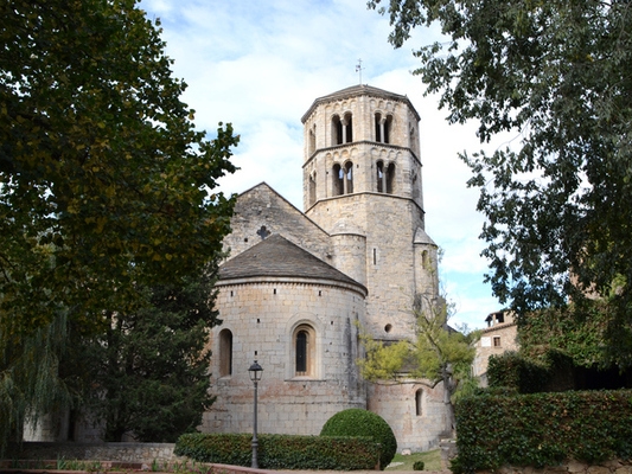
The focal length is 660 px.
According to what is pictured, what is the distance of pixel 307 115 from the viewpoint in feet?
125

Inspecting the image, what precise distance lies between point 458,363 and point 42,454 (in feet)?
54.0

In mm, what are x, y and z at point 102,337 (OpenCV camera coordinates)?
(-6298, 2961, 19627)

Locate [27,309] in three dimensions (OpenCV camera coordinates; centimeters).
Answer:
(-450, 114, 1044)

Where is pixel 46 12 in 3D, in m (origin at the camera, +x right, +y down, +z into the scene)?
(-3.51, -2.94, 8.71)

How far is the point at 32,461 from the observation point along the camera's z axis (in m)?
16.5

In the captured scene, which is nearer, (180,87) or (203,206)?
(203,206)

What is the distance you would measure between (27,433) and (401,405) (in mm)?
15192

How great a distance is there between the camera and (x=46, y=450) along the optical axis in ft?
58.1

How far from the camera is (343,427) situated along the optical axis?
63.0ft

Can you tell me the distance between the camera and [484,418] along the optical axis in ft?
45.4

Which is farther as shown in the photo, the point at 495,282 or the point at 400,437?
the point at 400,437

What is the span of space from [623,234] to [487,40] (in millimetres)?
4533

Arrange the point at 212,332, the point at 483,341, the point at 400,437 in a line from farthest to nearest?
1. the point at 483,341
2. the point at 400,437
3. the point at 212,332

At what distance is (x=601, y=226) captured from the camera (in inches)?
488

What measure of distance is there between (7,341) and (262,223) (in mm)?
14773

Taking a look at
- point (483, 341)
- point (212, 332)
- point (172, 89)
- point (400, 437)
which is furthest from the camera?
point (483, 341)

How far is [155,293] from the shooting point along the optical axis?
1996 cm

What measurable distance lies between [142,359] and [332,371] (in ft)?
24.3

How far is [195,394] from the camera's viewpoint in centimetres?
1897

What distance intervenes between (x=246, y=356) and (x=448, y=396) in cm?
851

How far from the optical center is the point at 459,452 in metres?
14.1

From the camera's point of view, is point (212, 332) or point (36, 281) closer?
point (36, 281)
